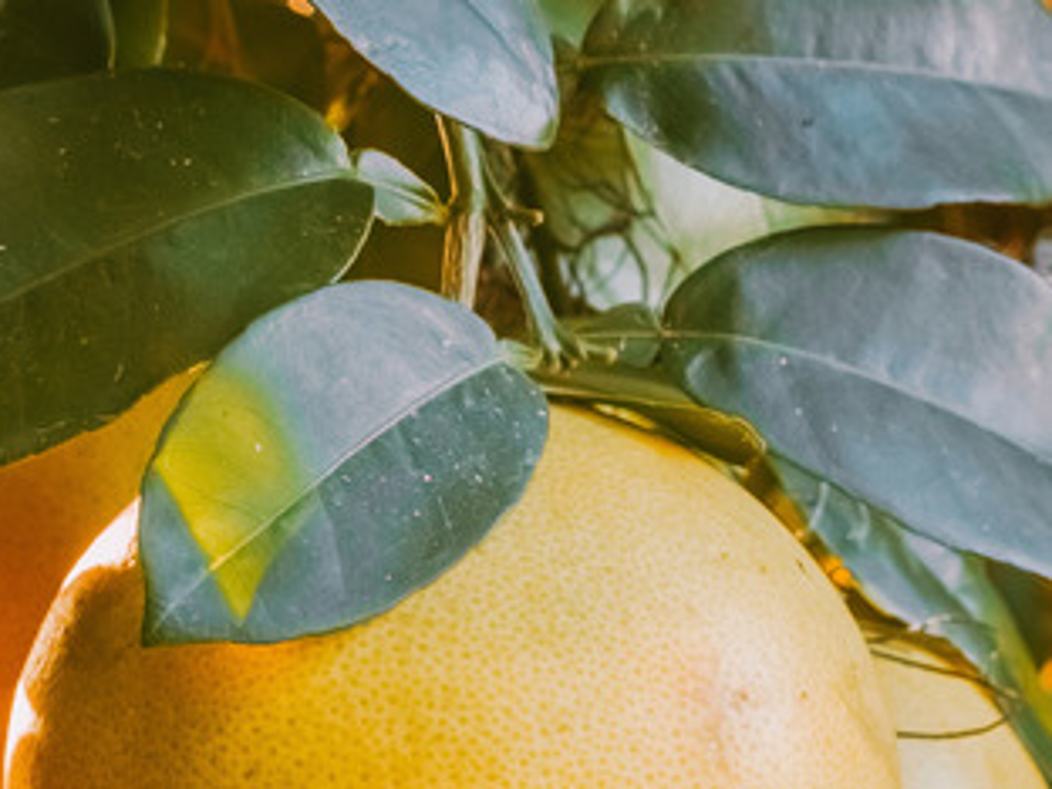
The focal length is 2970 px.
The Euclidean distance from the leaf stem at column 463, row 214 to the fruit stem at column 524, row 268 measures 12 mm.
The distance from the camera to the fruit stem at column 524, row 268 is 395 mm.
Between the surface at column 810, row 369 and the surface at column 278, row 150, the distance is 77 mm.
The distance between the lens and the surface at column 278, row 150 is 377 mm.
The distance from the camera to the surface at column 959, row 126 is 404 mm.
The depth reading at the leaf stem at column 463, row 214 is 398 mm.
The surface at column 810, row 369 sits 393 mm from the camera.
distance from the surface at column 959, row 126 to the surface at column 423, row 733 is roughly 125 mm
